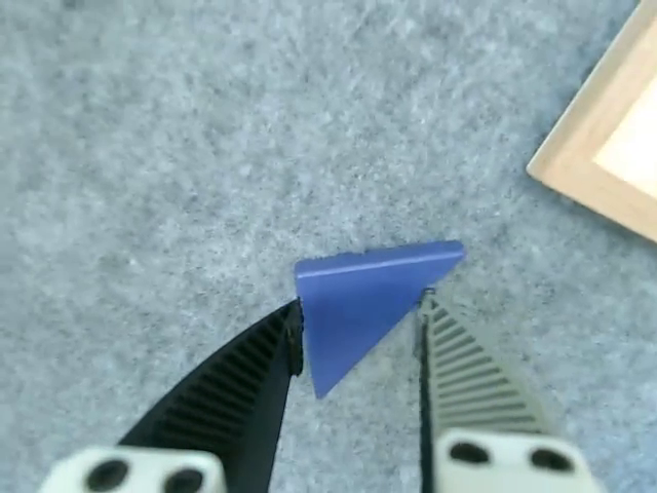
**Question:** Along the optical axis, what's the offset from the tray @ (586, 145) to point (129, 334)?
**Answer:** 0.9 in.

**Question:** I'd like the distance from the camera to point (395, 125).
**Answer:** 4.6 in.

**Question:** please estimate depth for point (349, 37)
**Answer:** 4.2 in.

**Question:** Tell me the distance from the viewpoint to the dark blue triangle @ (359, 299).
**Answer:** 5.1 in.

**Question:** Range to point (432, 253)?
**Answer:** 5.0 in.

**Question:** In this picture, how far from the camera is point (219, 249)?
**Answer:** 5.0 in.

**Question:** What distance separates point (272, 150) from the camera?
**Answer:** 4.6 in.

